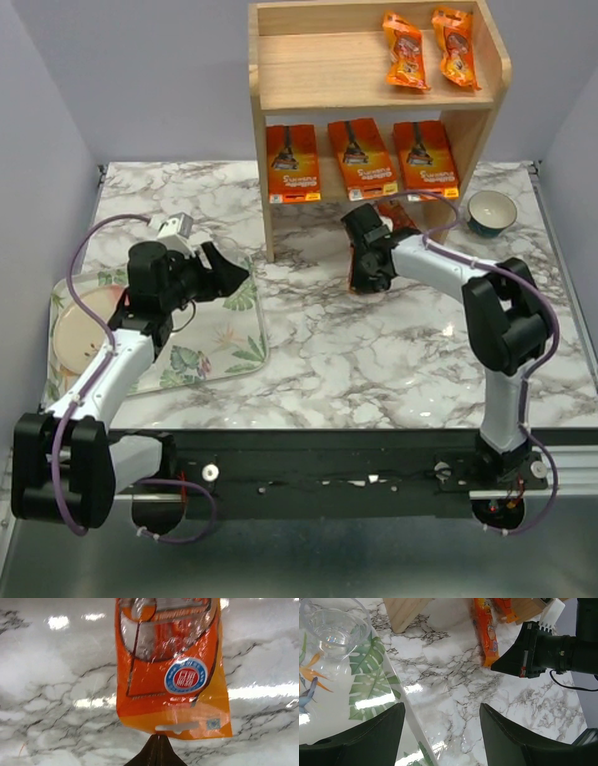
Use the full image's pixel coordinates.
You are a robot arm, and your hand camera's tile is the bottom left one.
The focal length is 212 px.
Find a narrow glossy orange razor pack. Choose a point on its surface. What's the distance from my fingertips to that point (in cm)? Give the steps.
Where the fingertips would meet: pixel (159, 739), depth ≈ 14.9 cm
Narrow glossy orange razor pack: pixel (169, 661), depth ≈ 11.0 cm
Ahead = object depth − fingertip depth = 11.0 − 14.9 = -3.9 cm
Right of the fingertips ≈ 0.7 cm
Down from the fingertips ≈ -4.5 cm
Distance = √(ahead² + right² + down²) = √((-3.9)² + 0.7² + (-4.5)²) = 6.0 cm
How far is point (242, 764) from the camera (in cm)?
17.0
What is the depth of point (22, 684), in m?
0.160
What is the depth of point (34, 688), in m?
0.160
